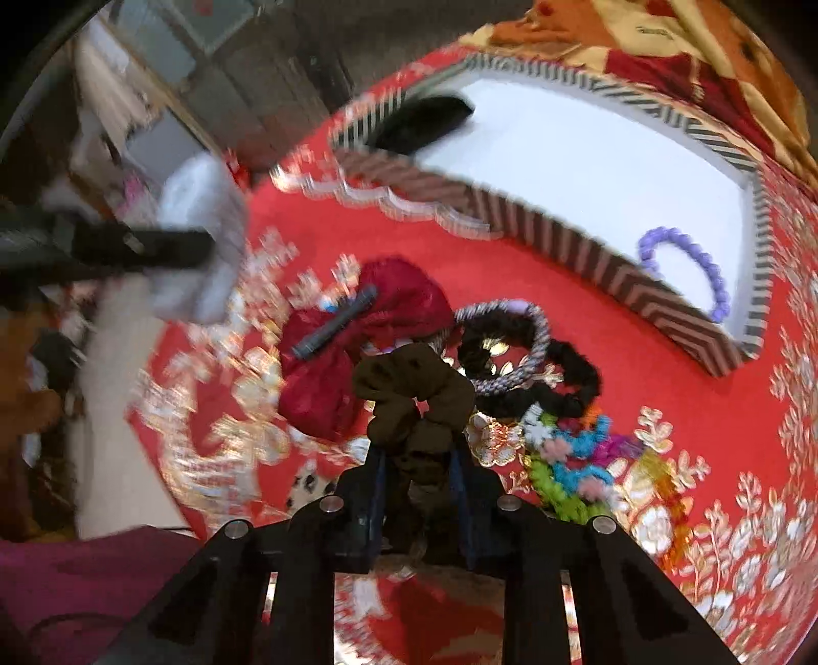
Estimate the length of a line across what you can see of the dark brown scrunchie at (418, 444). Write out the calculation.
Real span ~ 4.0 cm
Opposite edges: (380, 446), (449, 365)
Span in pixels = sqrt((449 - 380)**2 + (446 - 365)**2) = 106 px
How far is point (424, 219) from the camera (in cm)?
20.0
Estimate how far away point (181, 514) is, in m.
0.181
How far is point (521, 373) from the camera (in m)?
0.132
